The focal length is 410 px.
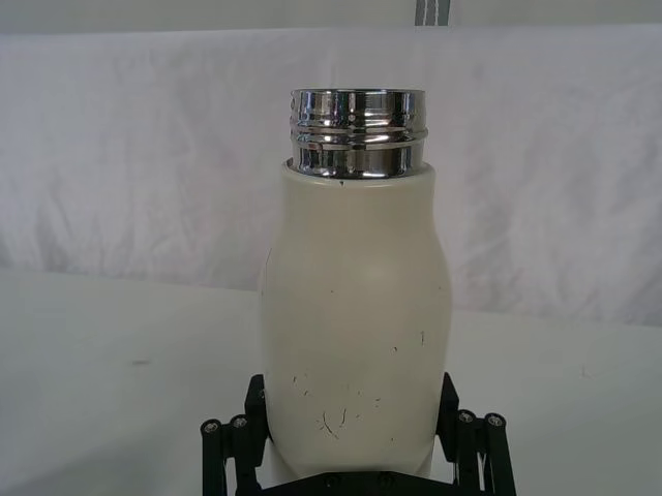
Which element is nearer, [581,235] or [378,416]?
[378,416]

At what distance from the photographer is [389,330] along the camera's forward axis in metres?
0.115

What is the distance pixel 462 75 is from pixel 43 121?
55.7 centimetres

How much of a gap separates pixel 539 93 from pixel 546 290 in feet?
0.772

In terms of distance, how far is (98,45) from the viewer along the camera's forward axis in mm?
512

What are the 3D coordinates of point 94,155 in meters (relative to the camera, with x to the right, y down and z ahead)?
(-0.338, -0.139, 0.564)

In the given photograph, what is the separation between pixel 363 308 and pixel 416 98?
0.059 meters

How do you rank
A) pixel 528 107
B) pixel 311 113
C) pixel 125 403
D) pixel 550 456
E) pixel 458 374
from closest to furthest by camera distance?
pixel 311 113
pixel 550 456
pixel 125 403
pixel 458 374
pixel 528 107

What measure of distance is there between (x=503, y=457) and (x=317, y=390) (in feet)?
0.224

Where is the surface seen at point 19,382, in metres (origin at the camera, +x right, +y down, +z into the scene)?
(-0.282, 0.114, 0.359)

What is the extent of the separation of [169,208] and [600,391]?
54.7 cm

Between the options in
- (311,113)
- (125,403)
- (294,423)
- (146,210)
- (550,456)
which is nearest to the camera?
(311,113)

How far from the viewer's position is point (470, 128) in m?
0.459

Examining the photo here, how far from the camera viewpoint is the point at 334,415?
4.97 inches

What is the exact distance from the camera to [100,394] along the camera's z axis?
0.344 meters

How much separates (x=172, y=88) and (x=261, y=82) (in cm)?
11.9

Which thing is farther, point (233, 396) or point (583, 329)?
point (583, 329)

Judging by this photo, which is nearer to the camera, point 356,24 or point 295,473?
point 295,473

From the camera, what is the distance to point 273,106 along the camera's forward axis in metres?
0.493

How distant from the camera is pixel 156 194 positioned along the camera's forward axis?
0.567 meters

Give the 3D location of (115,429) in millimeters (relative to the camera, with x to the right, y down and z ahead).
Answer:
(-169, 134, 308)

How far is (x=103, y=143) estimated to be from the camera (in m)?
0.555

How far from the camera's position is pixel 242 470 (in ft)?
0.444
